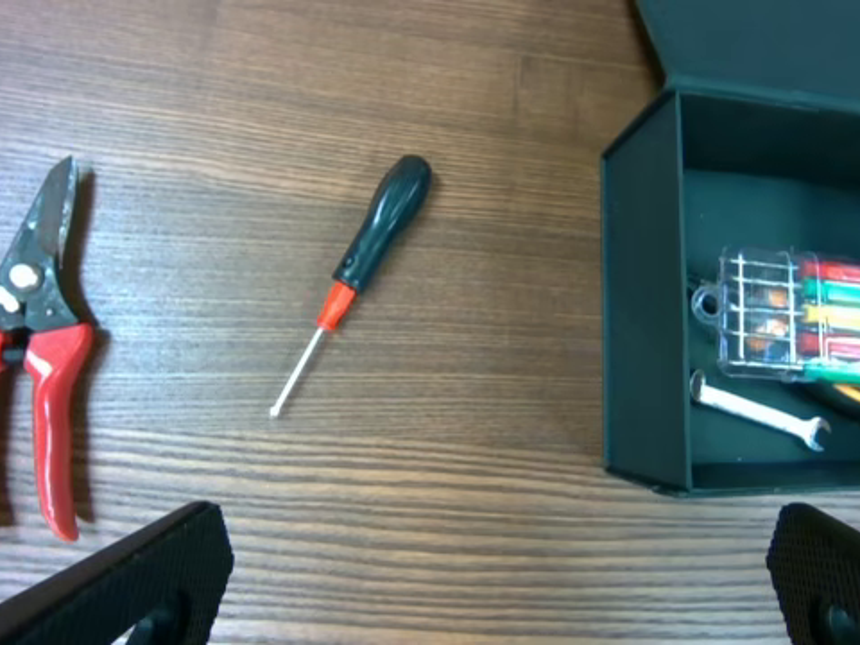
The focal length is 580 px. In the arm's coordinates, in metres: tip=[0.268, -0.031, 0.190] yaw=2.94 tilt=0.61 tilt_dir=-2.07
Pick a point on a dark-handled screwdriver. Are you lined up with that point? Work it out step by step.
Dark-handled screwdriver: pixel (402, 194)
Going straight down, the gripper lands at: (417, 438)
Offset right in the image ≈ -0.012 m
Offset up in the image ≈ 0.120 m
Image right, in the arm's axes = (cos(yaw), sin(yaw)) = (cos(2.94), sin(2.94)) = (-0.980, 0.200)
Image up, in the arm's axes = (-sin(yaw), cos(yaw)) = (-0.200, -0.980)
Move = offset right × image right + offset up × image up = -0.012 × (-0.980, 0.200) + 0.120 × (-0.200, -0.980) = (-0.012, -0.120) m
Target = tip + move = (0.268, -0.031) + (-0.012, -0.120) = (0.256, -0.151) m
Distance to move = √((-0.012)² + (-0.120)²) = 0.121 m
Lined up (within 0.02 m)? 0.121 ≥ 0.02, so no
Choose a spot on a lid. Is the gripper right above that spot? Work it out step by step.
Lid: pixel (839, 54)
Going straight down, the gripper lands at: (417, 438)
Offset right in the image ≈ 0.207 m
Offset up in the image ≈ 0.201 m
Image right, in the arm's axes = (cos(yaw), sin(yaw)) = (cos(2.94), sin(2.94)) = (-0.980, 0.200)
Image up, in the arm's axes = (-sin(yaw), cos(yaw)) = (-0.200, -0.980)
Move = offset right × image right + offset up × image up = 0.207 × (-0.980, 0.200) + 0.201 × (-0.200, -0.980) = (-0.243, -0.156) m
Target = tip + move = (0.268, -0.031) + (-0.243, -0.156) = (0.025, -0.187) m
Distance to move = √((-0.243)² + (-0.156)²) = 0.289 m
Lined up (within 0.02 m)? 0.289 ≥ 0.02, so no
